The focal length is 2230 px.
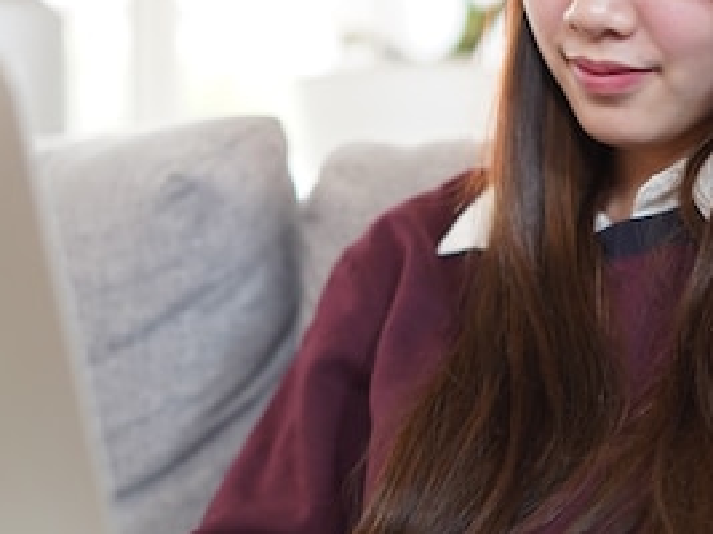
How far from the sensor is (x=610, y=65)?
1.37 metres

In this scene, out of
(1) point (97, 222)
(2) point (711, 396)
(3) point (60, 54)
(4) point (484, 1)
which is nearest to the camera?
(2) point (711, 396)

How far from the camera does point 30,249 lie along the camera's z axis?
2.58 ft

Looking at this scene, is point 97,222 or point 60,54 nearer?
point 97,222

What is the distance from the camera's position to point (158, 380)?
5.92ft

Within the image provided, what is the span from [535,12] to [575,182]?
13 cm

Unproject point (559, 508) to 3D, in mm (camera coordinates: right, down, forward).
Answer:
(115, 136, 1259)

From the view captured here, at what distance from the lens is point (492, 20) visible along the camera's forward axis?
370 cm

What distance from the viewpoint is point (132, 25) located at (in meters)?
4.03

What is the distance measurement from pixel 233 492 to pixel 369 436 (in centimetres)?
10

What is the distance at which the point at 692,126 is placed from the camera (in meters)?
1.43

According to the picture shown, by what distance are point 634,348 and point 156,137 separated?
644 mm

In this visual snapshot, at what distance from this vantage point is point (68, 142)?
1.99m

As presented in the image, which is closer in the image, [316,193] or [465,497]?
[465,497]

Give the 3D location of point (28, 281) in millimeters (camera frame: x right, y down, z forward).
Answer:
(-116, 5, 794)

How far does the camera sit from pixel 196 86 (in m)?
4.08

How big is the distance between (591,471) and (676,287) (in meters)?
0.16

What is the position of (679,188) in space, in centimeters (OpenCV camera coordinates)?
(20, -5, 139)

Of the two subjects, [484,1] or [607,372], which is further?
[484,1]

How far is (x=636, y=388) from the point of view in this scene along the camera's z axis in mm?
1326

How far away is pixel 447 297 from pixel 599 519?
30cm

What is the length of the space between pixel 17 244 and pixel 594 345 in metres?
0.63

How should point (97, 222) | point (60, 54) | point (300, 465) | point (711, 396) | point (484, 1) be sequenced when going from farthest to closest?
point (484, 1) → point (60, 54) → point (97, 222) → point (300, 465) → point (711, 396)
